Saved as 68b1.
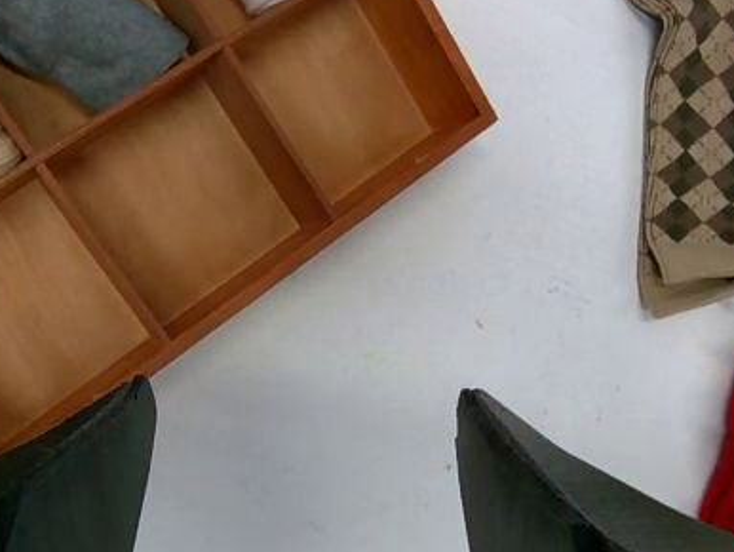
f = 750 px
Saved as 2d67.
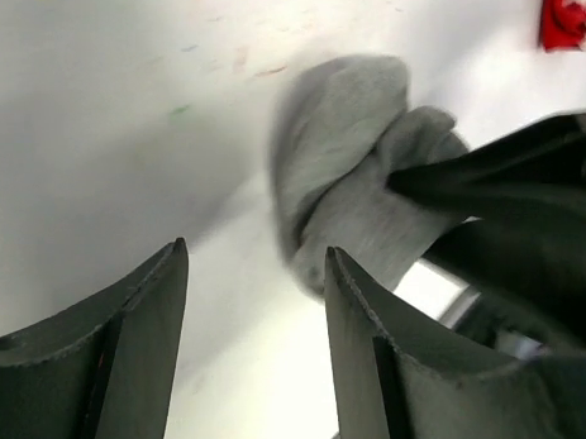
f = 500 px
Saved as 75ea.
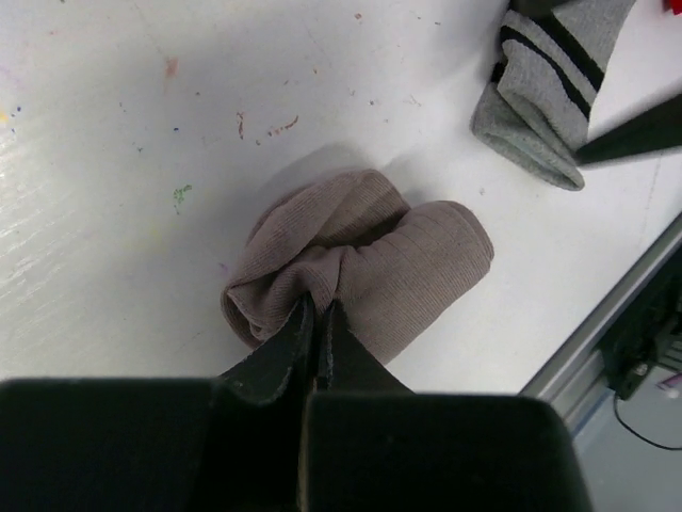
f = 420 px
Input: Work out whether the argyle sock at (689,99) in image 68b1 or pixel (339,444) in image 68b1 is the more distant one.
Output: The argyle sock at (689,99) in image 68b1.
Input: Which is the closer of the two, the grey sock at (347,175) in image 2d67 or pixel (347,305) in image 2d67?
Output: Pixel (347,305) in image 2d67.
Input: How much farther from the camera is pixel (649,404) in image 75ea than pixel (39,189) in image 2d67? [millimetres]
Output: 229 millimetres.
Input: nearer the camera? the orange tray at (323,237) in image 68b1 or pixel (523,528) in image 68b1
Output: Pixel (523,528) in image 68b1.
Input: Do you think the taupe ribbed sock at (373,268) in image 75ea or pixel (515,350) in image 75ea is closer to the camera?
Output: The taupe ribbed sock at (373,268) in image 75ea.
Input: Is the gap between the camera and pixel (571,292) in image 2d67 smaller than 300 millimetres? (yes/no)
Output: Yes.
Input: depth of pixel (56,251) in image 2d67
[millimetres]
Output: 140 millimetres.
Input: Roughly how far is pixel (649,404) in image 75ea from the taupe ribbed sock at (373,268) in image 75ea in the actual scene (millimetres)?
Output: 358 millimetres.
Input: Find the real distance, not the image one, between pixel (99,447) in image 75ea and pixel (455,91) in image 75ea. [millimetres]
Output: 193 millimetres.
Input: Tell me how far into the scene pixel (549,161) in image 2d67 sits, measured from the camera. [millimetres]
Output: 183 millimetres.
